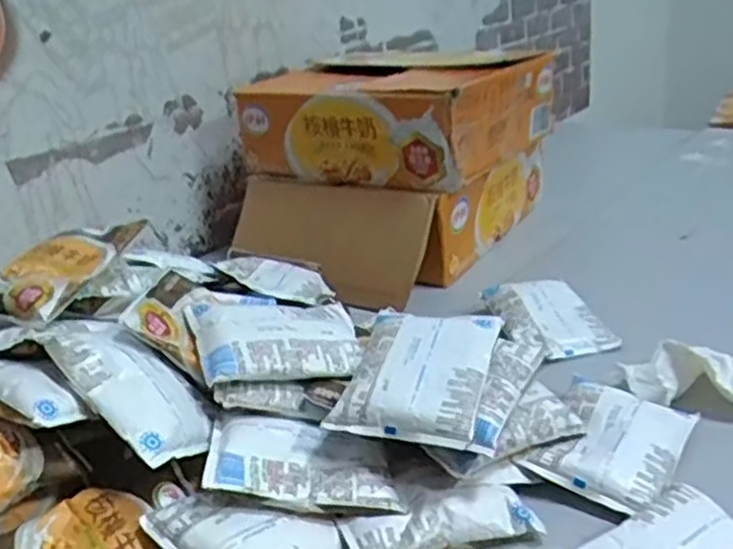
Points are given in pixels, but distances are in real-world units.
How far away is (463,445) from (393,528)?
69 mm

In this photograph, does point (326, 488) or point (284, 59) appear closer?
point (326, 488)

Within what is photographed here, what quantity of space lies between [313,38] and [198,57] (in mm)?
233

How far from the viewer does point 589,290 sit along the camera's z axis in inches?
58.28

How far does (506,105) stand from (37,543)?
2.155ft

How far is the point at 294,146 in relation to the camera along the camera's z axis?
89.6 cm

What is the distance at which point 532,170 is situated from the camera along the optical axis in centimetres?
99.3

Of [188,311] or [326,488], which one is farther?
[188,311]

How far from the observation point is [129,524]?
459 mm

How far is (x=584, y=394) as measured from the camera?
56.8 centimetres

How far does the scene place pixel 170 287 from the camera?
22.84 inches

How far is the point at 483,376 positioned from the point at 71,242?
0.337 meters

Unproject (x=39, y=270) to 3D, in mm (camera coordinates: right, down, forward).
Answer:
(-247, -3, 561)

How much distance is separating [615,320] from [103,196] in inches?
42.02

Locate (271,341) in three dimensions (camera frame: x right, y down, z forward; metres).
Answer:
(-0.069, 0.049, 0.535)

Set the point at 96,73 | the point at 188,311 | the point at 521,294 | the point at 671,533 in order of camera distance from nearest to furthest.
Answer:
the point at 671,533
the point at 188,311
the point at 521,294
the point at 96,73

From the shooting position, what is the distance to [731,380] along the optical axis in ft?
1.986

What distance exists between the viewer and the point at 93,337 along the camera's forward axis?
20.22 inches

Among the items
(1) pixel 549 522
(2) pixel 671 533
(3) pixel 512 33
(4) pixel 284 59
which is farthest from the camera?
(3) pixel 512 33

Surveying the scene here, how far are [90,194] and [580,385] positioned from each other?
1.956 feet

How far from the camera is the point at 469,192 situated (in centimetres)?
81.7

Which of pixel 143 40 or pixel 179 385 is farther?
pixel 143 40

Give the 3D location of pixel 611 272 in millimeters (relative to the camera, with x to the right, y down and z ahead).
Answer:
(475, -5, 1438)
